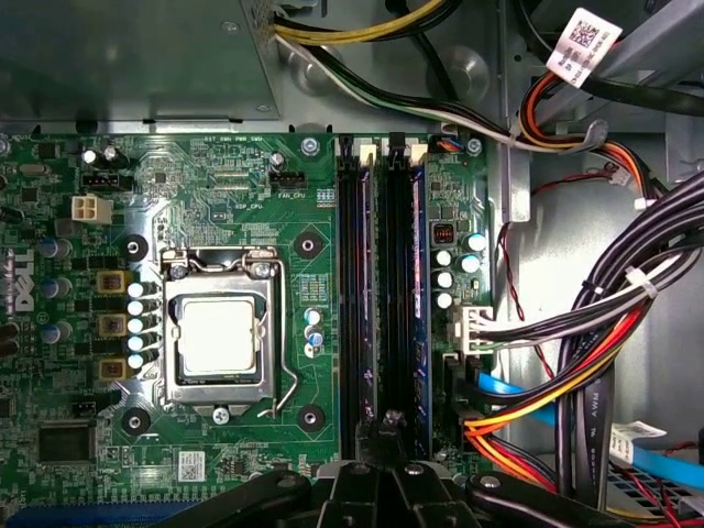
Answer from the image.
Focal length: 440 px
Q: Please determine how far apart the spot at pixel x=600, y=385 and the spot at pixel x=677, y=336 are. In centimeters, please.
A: Close to 11.0 cm.
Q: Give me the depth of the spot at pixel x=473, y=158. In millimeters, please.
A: About 195 mm.
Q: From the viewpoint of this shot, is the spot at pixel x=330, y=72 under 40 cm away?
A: Yes
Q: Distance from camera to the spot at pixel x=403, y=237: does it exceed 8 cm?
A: Yes
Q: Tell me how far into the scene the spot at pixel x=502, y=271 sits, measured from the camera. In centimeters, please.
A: The depth is 20.3 cm.
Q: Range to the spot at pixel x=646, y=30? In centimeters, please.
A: The camera is 11.2 cm from the spot at pixel x=646, y=30.
